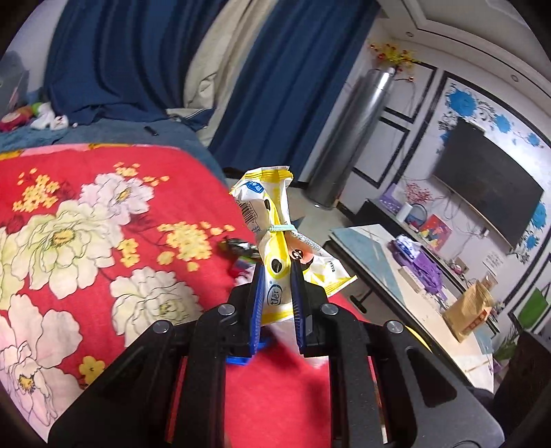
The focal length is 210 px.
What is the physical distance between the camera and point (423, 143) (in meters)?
1.794

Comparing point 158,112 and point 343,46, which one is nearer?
point 158,112

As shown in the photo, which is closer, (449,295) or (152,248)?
(152,248)

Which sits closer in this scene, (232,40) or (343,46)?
(232,40)

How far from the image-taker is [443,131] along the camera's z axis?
1.595m

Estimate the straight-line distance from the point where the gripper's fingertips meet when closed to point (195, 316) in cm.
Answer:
13.5

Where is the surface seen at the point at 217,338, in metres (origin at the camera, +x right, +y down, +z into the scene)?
(-0.020, 0.040, 0.061)

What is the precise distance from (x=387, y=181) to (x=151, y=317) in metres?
2.494

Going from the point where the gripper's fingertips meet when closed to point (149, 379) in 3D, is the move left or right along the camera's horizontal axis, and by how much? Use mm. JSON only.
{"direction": "left", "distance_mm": 36}

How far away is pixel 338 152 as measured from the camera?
7.198ft

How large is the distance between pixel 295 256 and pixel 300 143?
7.006 ft

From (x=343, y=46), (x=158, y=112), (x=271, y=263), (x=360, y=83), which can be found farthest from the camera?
(x=360, y=83)

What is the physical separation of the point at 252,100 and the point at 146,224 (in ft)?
5.421

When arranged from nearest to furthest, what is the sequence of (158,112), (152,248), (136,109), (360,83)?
(152,248)
(136,109)
(158,112)
(360,83)

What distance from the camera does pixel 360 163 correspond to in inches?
93.77

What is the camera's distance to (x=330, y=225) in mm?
2140

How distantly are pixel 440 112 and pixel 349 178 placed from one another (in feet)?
4.782

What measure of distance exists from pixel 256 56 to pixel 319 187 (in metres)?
1.577

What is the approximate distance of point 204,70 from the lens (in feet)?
3.718

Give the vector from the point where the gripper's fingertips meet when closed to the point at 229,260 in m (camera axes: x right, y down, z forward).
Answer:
(-0.066, 0.025, 0.168)

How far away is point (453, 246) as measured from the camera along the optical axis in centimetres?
156.4

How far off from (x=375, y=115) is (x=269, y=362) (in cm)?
247.4

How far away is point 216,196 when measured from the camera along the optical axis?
0.428m

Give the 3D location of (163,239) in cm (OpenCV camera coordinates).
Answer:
(-15.9, 2.8, 27.0)

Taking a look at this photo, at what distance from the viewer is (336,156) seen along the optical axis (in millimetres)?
2223

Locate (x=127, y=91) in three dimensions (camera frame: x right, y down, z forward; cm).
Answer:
(-98.6, -85.5, 96.4)

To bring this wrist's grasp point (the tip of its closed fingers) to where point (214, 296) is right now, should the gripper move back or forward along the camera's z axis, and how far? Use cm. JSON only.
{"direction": "forward", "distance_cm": 10.7}
